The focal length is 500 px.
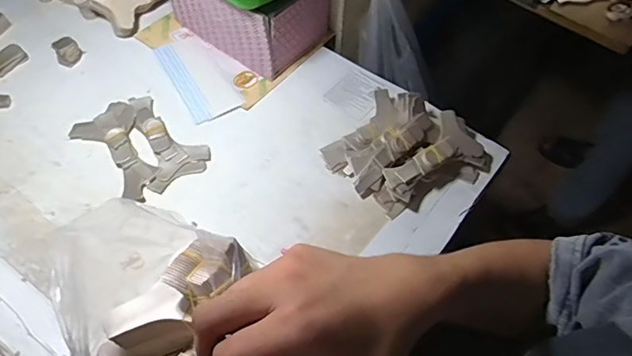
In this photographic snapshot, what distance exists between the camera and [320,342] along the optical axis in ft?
0.875

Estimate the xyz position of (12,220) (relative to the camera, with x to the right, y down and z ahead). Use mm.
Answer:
(-449, 63, 739)

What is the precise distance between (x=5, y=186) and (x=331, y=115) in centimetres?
53.1

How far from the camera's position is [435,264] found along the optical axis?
0.335m

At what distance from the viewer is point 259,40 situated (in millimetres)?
845

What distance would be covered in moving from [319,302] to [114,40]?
860mm

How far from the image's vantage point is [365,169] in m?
0.777

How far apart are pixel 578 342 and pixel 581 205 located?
58.00 inches

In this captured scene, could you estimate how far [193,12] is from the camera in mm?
933

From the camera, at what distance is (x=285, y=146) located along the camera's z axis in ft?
2.742

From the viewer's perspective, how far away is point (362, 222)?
760 mm

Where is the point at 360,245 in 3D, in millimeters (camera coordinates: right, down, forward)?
(66, 101, 745)

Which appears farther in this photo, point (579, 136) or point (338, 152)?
point (579, 136)

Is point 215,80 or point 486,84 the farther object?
point 486,84

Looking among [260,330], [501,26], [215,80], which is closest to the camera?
[260,330]

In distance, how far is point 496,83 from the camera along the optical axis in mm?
1873

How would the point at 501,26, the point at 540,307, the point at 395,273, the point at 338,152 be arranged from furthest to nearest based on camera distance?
the point at 501,26
the point at 338,152
the point at 540,307
the point at 395,273

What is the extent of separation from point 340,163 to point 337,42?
12.27 inches

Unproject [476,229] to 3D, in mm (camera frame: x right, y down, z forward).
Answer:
(525, 167, 1632)

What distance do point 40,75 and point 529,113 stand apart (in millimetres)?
1599

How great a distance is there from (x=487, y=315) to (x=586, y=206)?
1.483 metres

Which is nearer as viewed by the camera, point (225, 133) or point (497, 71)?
point (225, 133)

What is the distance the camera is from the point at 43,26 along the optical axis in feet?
3.212
